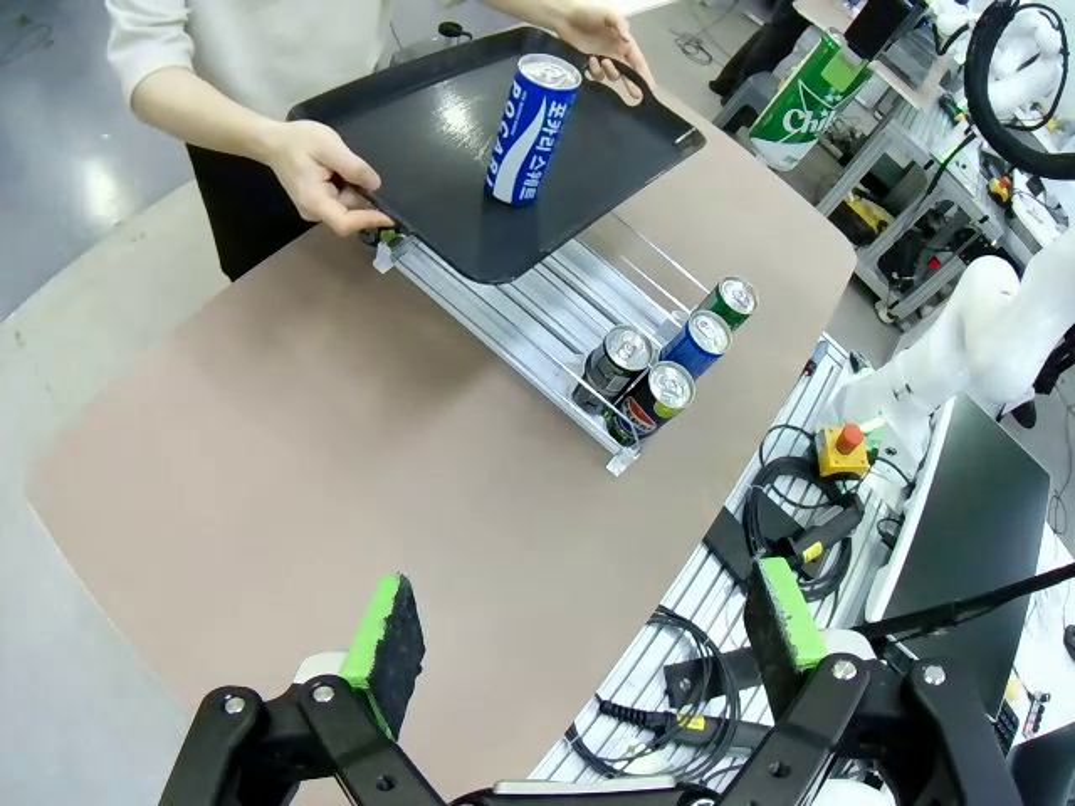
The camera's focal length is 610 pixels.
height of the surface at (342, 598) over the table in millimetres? roughly 0 mm
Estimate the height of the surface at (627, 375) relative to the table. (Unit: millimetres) roughly 118 mm
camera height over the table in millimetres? roughly 596 mm
